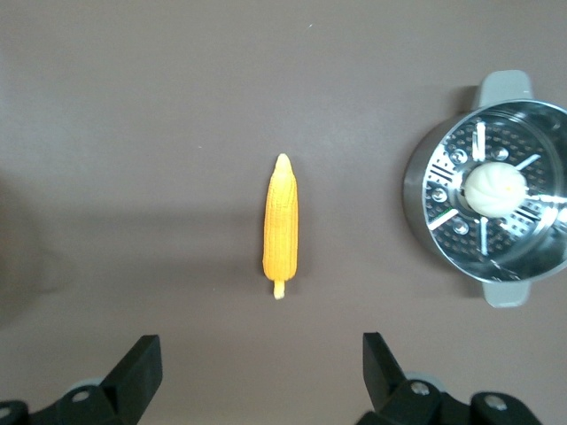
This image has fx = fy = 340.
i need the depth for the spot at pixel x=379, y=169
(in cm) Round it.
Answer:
50
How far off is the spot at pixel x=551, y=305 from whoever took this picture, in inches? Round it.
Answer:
21
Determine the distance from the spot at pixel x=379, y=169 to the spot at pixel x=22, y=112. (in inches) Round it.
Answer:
21
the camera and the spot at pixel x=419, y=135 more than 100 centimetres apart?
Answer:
Nope
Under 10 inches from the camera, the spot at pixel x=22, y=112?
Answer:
Nope
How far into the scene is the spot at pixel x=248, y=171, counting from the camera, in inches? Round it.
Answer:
20
